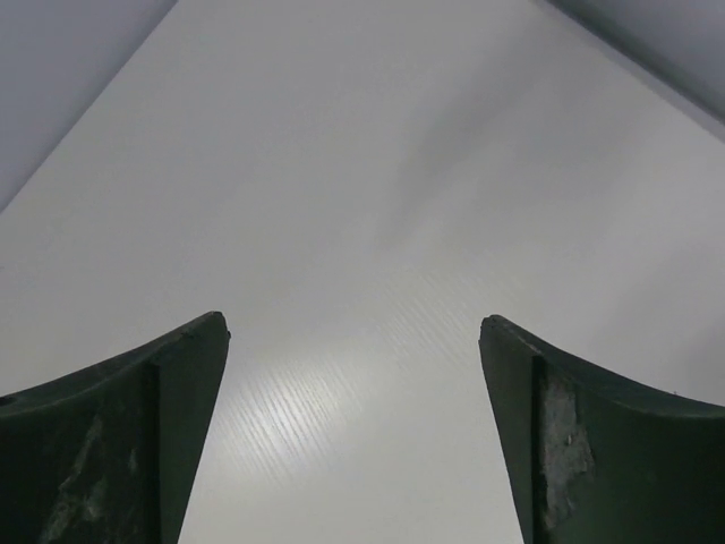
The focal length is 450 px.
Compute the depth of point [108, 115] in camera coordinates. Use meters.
approx. 0.499 metres
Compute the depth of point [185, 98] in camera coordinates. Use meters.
approx. 0.453 metres
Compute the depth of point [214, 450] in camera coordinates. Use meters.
approx. 0.365 metres
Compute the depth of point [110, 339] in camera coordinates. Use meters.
approx. 0.436 metres
